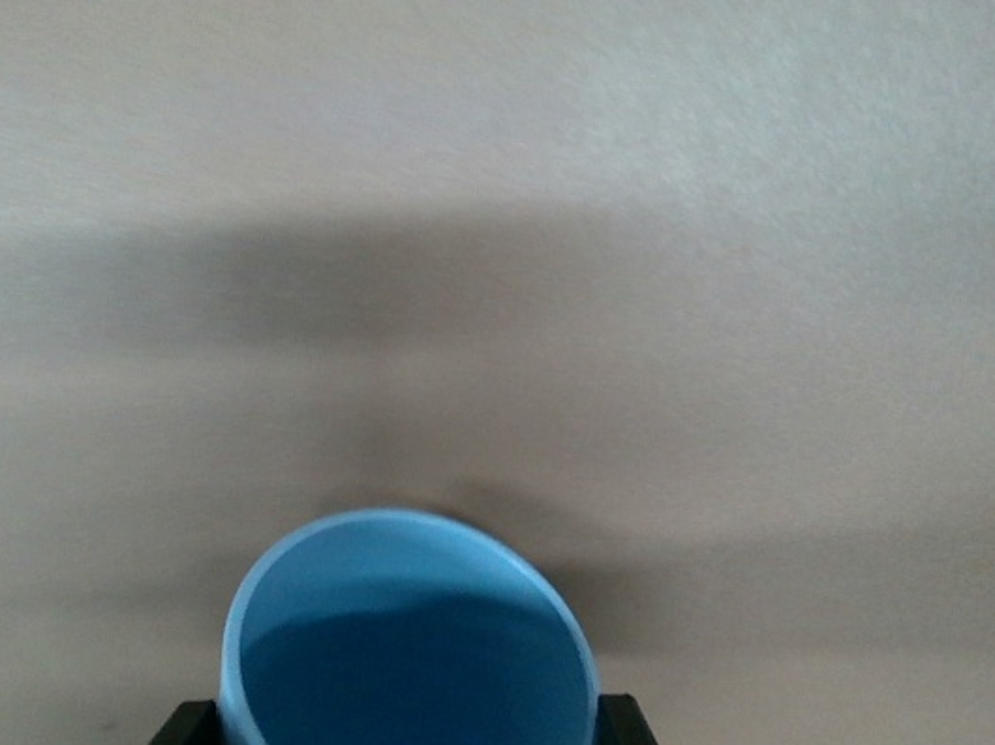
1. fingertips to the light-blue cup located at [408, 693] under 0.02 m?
nope
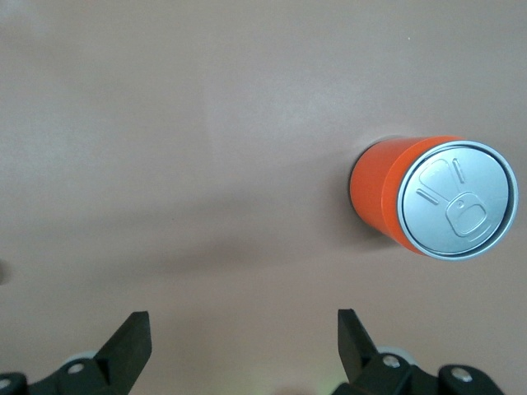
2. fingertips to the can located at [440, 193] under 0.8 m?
yep
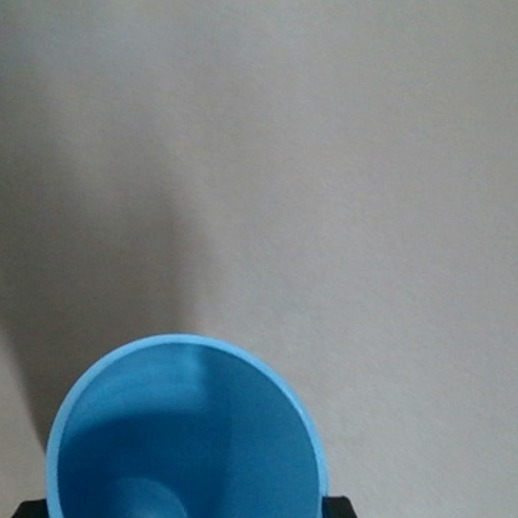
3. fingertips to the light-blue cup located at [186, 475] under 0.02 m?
nope
